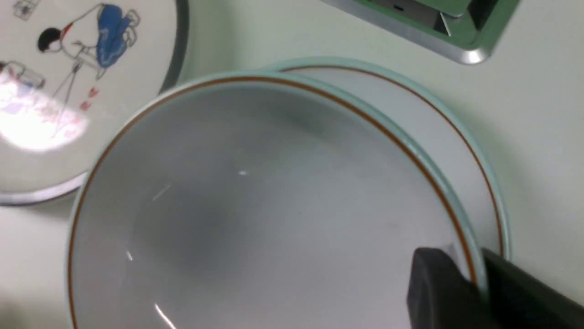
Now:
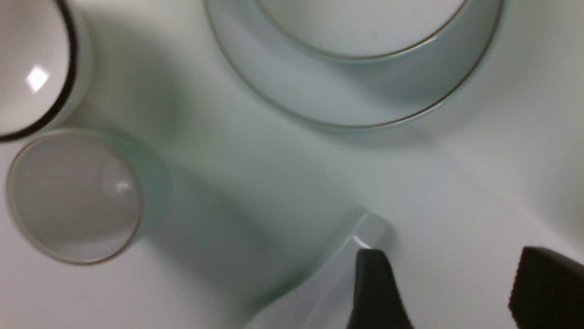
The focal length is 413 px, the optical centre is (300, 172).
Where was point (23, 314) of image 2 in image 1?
out of view
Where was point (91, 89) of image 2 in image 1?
out of view
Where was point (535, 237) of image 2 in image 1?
out of view
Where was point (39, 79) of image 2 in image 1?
out of view
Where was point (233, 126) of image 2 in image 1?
out of view
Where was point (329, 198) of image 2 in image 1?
out of view
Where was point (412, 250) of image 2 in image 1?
out of view
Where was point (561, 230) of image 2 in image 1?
out of view
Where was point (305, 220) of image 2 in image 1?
out of view
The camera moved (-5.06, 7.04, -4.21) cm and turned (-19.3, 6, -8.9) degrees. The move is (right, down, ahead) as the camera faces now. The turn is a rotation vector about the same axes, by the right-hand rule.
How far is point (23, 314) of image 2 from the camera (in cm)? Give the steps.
In image 1: out of view, so can't triangulate
Estimated depth ≈ 30.5 cm
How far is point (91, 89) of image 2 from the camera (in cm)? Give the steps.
In image 1: out of view, so can't triangulate
Estimated depth ≈ 28.3 cm
